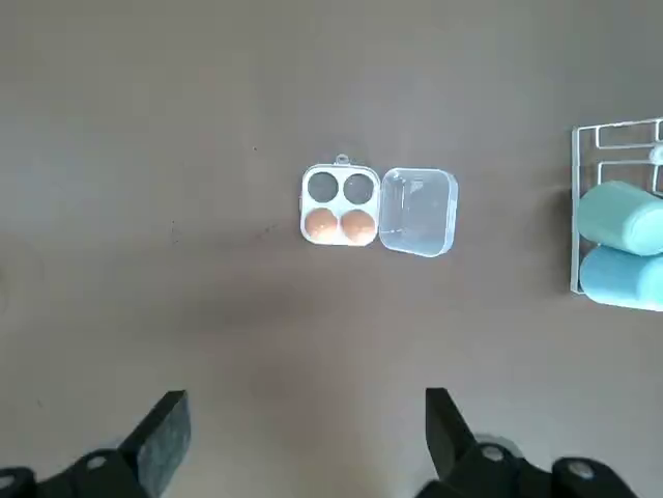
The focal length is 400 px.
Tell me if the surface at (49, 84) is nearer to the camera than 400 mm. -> no
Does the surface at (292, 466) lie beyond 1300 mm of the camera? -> no
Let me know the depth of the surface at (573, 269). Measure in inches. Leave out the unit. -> 21.9
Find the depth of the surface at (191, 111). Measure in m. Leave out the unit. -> 0.530
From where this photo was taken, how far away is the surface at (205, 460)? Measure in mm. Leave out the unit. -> 607
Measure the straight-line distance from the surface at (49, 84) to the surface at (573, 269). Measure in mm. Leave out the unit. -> 752
